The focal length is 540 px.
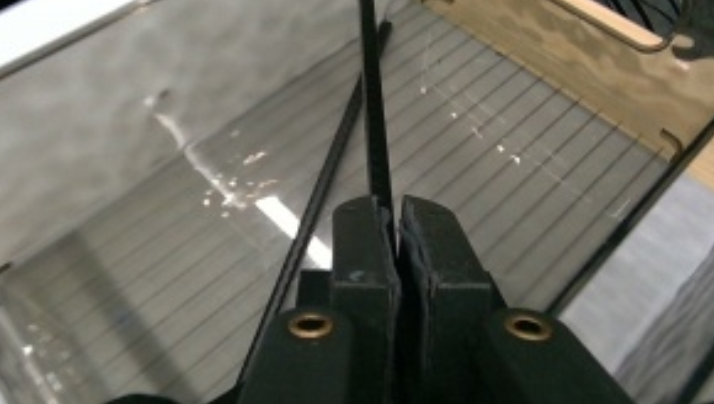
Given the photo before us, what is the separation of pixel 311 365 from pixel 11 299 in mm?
180

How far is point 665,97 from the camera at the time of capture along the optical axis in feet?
0.753

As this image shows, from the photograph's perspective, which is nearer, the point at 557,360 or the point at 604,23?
the point at 557,360

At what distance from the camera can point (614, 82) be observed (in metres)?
0.243

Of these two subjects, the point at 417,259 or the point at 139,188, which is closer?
the point at 417,259

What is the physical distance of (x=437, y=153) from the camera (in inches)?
9.11

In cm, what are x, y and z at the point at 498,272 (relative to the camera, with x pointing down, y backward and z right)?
(2.6, -20.3, 5.3)

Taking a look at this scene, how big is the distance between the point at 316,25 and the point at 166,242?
11.6cm

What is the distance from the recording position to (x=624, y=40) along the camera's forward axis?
0.761ft

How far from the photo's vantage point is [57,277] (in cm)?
19.7

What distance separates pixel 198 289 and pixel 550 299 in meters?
0.129

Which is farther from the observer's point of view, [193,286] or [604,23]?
[604,23]

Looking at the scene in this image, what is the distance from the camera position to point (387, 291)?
0.074 meters

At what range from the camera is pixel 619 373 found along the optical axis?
185 millimetres

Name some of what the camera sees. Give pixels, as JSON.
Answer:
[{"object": "thin black chopstick", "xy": [375, 89]}]

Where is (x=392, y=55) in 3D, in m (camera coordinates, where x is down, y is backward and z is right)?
(-0.071, -0.260, 0.017)

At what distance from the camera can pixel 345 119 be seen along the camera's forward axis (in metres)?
0.237

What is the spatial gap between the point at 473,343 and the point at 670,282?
0.533ft
